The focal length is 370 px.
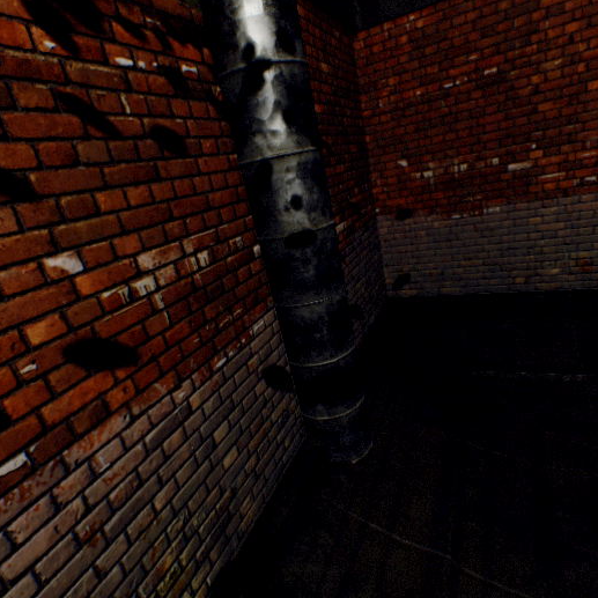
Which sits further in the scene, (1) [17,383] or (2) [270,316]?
(2) [270,316]

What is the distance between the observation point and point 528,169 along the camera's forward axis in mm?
4468

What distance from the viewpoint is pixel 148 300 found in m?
1.81

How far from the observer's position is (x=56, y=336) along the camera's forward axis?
1428 mm

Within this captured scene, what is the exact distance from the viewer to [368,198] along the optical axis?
510 centimetres

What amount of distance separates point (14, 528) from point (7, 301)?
0.77 metres

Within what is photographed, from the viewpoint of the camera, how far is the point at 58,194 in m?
1.47

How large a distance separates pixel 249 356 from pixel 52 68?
1.74 m

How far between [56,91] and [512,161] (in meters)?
4.76

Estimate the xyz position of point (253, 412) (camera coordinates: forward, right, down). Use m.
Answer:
(2.52, -0.30, 0.78)

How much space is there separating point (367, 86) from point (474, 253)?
2.66 meters

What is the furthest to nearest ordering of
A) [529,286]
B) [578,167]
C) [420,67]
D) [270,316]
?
1. [529,286]
2. [420,67]
3. [578,167]
4. [270,316]

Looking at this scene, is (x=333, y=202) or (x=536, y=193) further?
(x=536, y=193)

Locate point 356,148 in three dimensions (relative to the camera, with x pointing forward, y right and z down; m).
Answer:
(4.73, 0.74, -1.89)

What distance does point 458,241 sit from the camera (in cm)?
510

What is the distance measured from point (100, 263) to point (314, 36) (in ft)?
10.9

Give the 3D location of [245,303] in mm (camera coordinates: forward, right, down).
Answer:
(2494, -350, 36)

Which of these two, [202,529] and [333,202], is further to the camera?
[333,202]

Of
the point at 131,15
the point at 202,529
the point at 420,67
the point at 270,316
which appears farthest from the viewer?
the point at 420,67

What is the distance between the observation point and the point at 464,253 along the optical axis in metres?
5.13

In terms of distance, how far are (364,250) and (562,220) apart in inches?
96.3

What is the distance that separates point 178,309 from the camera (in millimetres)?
1971

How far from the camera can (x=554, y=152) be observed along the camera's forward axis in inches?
169
